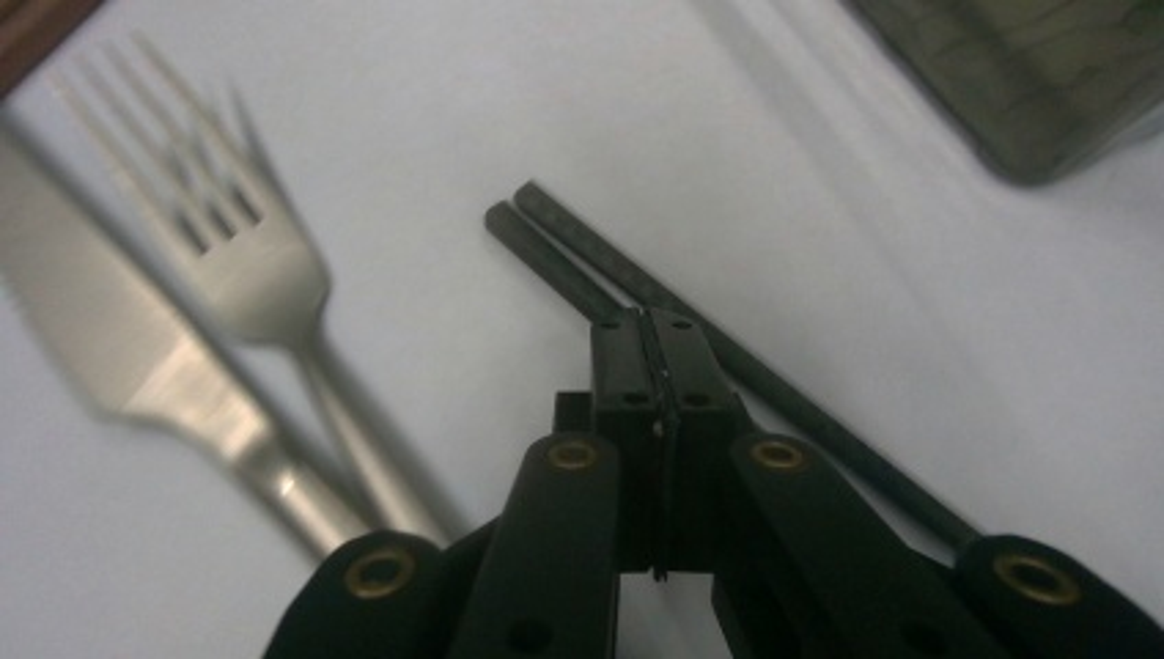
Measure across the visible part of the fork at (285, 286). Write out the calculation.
Actual span ≈ 2.2 cm
Endpoints: (225, 327), (323, 261)
Span in the image = √((323 - 225)² + (327 - 261)²) = 118 px
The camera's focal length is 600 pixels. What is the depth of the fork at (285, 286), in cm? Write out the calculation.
Distance = focal length · actual span / span in the image = 600 · 2.2 / 118 = 11.2 cm
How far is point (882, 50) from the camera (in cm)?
14.3
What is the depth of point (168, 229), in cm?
12.1
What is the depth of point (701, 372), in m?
0.082
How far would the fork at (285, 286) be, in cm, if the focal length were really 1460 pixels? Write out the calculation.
Distance = focal length · actual span / span in the image = 1460 · 2.2 / 118 = 27.2 cm
